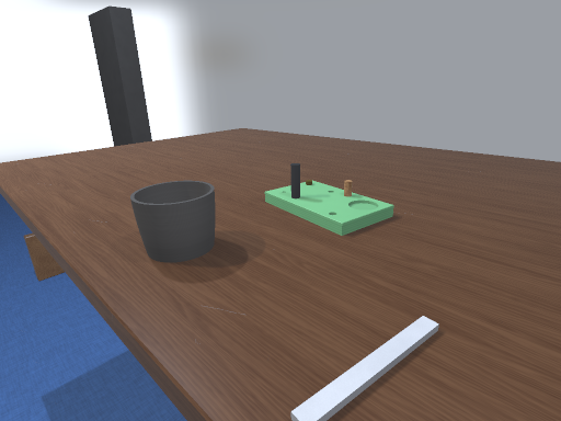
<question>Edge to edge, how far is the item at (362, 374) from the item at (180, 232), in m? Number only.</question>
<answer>0.23</answer>
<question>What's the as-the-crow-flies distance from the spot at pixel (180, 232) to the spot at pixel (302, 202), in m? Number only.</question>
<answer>0.21</answer>
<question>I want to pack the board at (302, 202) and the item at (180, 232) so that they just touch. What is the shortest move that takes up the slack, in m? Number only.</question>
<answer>0.14</answer>
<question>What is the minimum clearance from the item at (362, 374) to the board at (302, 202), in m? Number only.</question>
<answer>0.18</answer>
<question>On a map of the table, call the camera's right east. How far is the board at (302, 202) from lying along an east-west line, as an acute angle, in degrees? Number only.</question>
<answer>54</answer>
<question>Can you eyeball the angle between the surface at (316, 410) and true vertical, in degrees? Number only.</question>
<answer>90</answer>
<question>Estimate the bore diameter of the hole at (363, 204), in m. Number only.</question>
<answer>0.04</answer>
